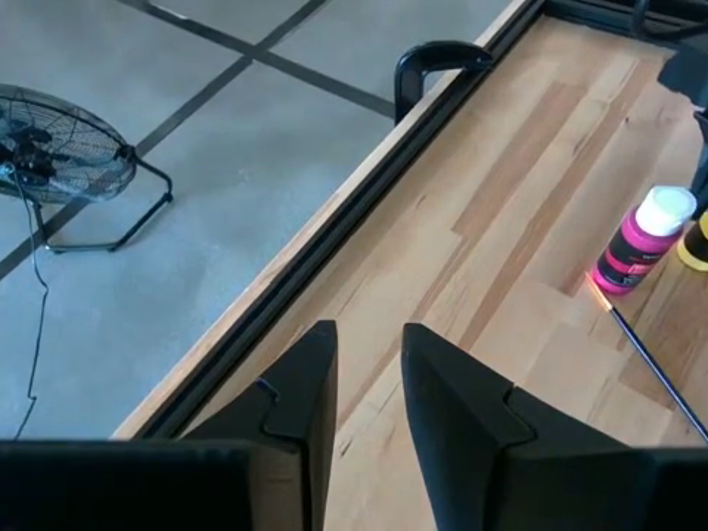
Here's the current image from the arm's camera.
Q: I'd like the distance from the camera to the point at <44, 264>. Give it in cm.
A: 154 centimeters
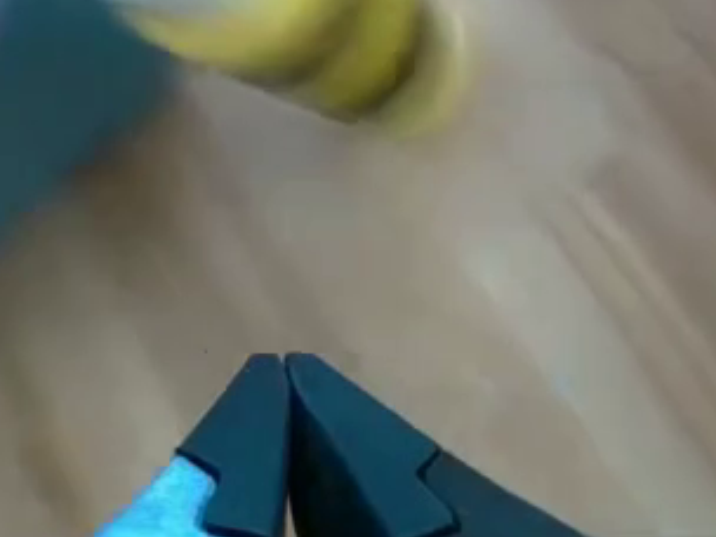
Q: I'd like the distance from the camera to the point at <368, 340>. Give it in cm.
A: 18 centimeters
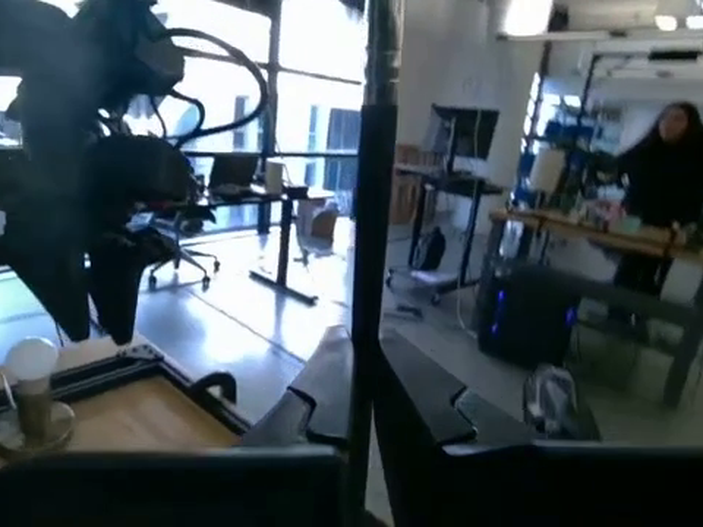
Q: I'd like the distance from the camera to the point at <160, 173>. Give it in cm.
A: 32 centimeters
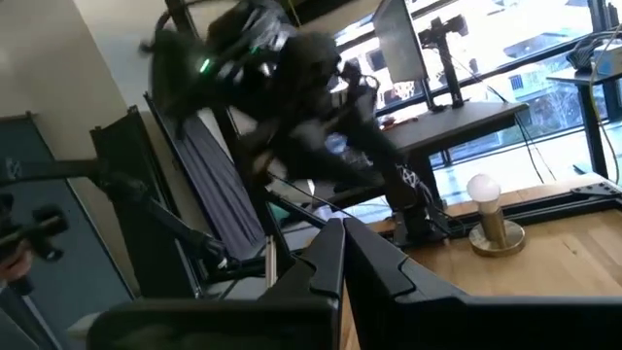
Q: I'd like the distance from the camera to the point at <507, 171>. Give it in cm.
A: 286 centimeters
